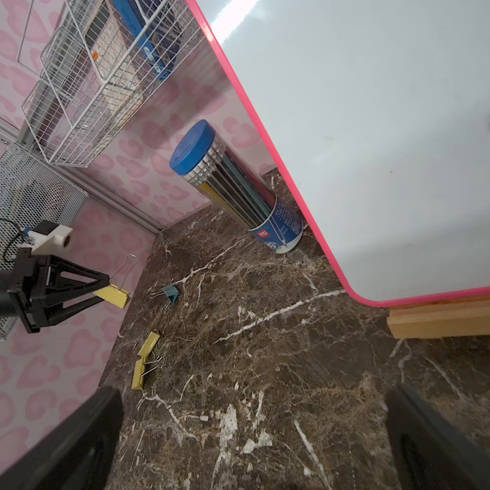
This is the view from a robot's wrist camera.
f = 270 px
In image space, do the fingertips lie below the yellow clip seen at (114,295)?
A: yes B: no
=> A
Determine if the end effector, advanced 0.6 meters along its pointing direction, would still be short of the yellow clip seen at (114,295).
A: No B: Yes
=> A
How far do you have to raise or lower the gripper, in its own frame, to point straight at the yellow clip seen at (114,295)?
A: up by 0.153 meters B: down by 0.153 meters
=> B
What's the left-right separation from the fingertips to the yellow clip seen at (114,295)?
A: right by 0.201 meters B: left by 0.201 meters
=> B
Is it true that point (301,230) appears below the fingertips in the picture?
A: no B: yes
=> A
